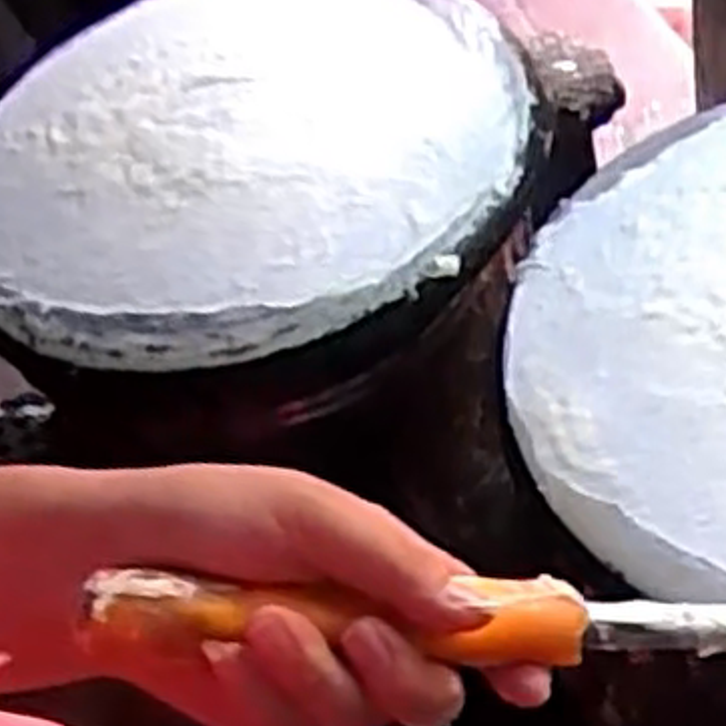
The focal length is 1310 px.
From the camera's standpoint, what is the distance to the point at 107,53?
95.4cm

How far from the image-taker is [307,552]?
0.364 meters

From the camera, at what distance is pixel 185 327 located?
2.559 ft

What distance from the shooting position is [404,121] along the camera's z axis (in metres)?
0.854

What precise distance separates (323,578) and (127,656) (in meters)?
0.057

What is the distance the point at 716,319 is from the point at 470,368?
0.868ft

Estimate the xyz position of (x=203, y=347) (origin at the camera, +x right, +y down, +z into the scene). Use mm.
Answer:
(-89, -7, 769)

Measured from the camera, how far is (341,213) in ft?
2.656

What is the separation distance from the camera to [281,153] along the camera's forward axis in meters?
0.861

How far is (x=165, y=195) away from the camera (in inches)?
33.40

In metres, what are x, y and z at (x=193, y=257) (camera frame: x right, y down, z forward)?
(-0.100, -0.061, 0.825)

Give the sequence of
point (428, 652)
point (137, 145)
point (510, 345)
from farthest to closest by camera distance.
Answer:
point (137, 145)
point (510, 345)
point (428, 652)

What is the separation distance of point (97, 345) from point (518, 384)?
254mm

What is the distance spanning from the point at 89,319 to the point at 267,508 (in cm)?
45.9

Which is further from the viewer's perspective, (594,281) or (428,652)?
(594,281)

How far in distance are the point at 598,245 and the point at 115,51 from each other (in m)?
0.400

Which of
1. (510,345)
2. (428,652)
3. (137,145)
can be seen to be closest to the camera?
(428,652)

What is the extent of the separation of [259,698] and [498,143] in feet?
1.698

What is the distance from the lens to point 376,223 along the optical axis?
792 mm

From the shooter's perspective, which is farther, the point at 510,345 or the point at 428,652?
the point at 510,345

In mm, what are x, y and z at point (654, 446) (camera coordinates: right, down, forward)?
(145, 41, 640)

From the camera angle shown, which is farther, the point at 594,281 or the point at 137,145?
the point at 137,145

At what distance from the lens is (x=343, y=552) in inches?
14.27
